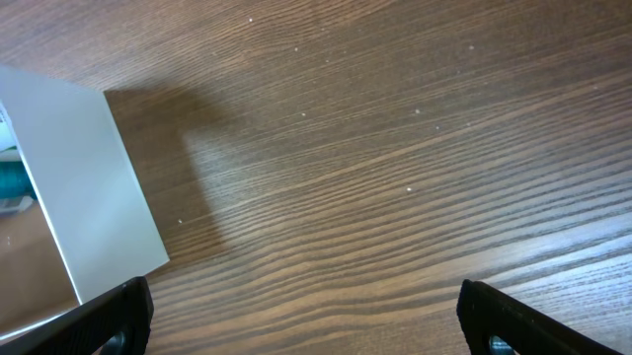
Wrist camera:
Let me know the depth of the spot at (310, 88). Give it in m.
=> ~0.288m
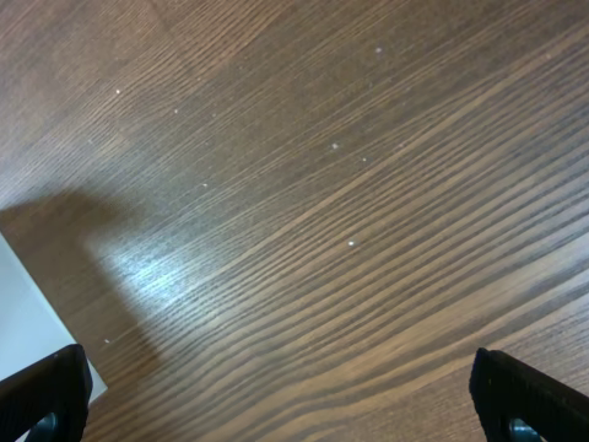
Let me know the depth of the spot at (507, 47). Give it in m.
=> ~0.243m
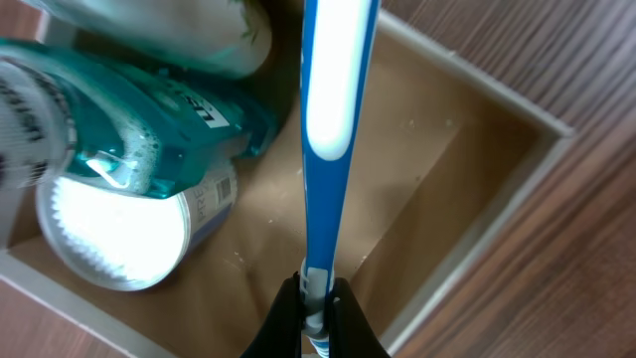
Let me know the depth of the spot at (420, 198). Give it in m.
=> ~0.212m
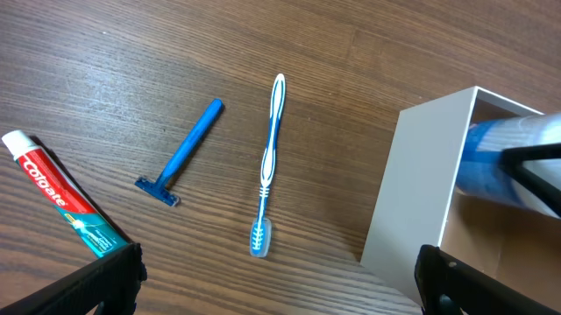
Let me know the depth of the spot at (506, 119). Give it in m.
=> ~0.240m
